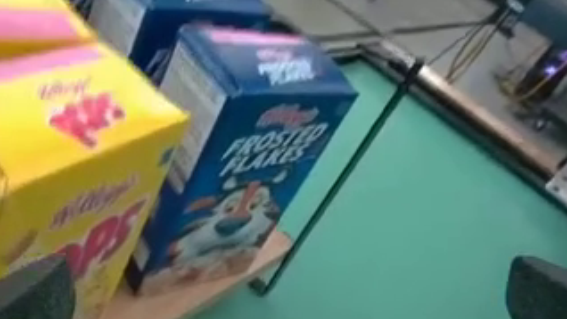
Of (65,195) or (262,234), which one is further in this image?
(262,234)

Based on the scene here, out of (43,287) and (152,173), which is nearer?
(43,287)

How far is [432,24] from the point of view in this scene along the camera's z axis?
176.81 inches

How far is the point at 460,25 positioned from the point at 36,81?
4.861 meters

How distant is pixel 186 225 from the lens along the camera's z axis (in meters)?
0.244

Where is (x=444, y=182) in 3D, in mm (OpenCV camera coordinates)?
(165, 25, 611)

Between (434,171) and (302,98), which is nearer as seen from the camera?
(302,98)

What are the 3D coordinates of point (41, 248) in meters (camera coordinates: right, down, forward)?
(-0.064, 0.024, 0.148)

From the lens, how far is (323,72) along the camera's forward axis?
9.65 inches

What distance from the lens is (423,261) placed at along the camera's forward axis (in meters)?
0.483

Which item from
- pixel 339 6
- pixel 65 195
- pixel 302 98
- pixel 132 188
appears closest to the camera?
pixel 65 195

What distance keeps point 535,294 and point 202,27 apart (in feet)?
0.548

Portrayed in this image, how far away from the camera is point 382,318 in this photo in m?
0.404

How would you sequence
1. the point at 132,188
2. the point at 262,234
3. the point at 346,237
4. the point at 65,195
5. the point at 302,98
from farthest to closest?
the point at 346,237
the point at 262,234
the point at 302,98
the point at 132,188
the point at 65,195

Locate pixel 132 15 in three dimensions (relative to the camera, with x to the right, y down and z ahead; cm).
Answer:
(-6.3, -6.0, 23.8)

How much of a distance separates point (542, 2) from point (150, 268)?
3.659 ft

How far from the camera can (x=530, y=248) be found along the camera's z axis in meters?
0.578

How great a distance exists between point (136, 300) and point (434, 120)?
0.549 meters

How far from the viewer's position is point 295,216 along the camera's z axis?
453mm

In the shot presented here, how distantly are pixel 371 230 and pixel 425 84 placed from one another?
368mm

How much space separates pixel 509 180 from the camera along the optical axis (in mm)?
687

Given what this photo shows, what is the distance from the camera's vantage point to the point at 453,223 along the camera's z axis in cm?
55.5

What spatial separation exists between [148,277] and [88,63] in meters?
0.122
